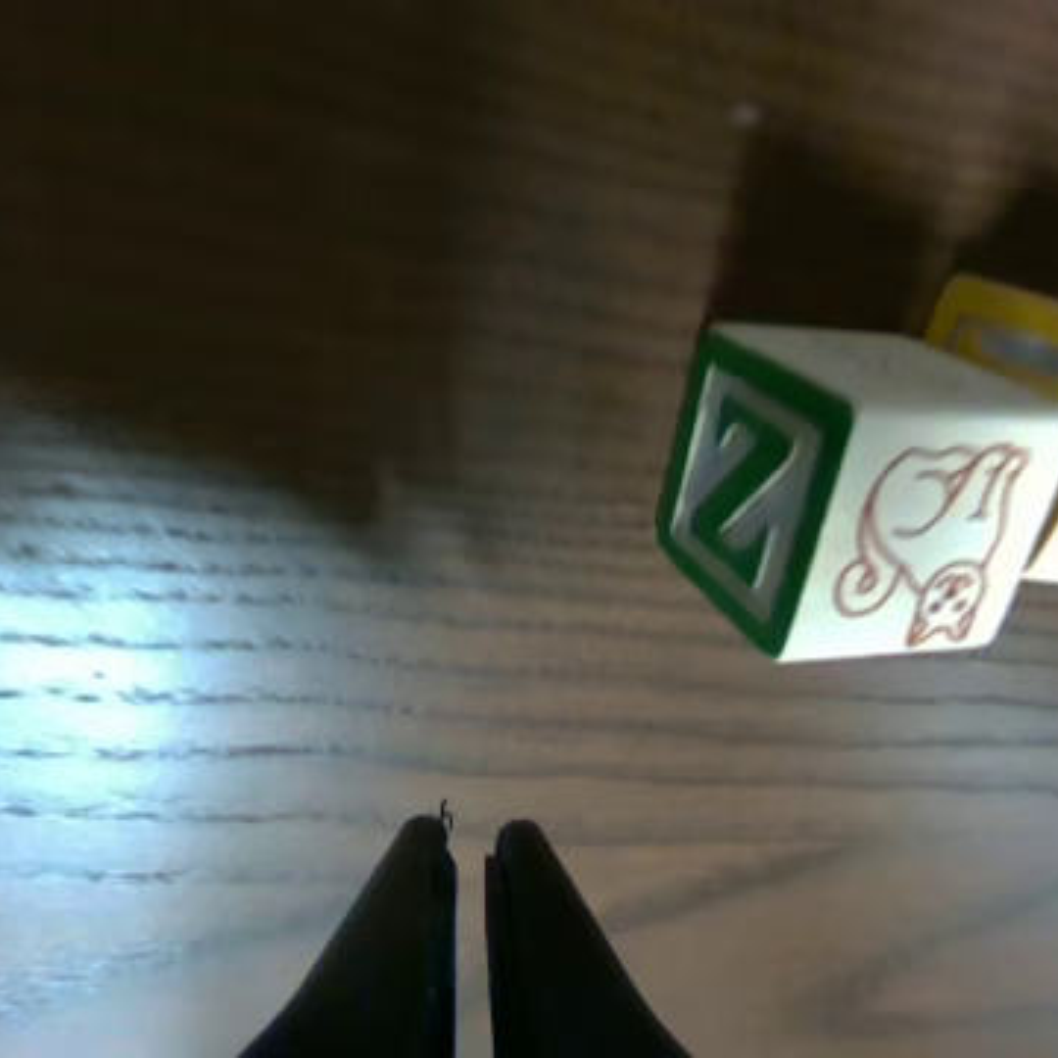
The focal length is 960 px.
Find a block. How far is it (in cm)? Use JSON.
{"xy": [865, 468], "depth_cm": 9.3}
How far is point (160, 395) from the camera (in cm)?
10.0
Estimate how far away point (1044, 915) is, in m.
0.205
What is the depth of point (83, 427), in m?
0.099
